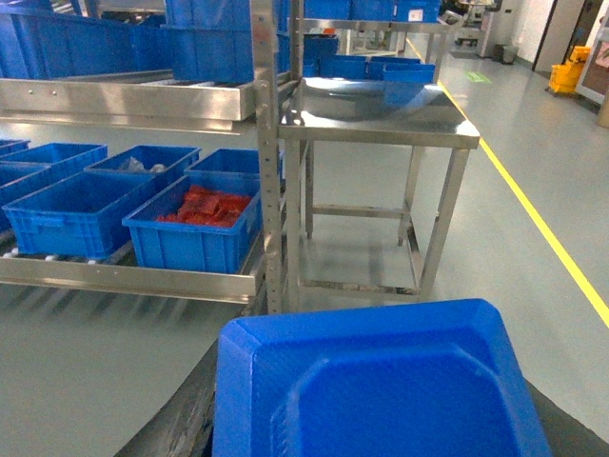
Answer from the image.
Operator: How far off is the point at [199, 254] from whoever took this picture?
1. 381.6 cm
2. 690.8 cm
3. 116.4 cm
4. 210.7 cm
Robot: 3
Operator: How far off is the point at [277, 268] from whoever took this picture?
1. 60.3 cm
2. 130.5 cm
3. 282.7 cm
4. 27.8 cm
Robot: 2
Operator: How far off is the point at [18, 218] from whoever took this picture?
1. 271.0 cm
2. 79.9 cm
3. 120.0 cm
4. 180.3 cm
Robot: 3
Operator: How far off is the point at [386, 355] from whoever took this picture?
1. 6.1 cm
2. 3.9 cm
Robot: 1
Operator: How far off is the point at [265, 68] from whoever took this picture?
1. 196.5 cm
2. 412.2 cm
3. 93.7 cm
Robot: 3
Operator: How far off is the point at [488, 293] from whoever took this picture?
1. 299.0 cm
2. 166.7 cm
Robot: 2
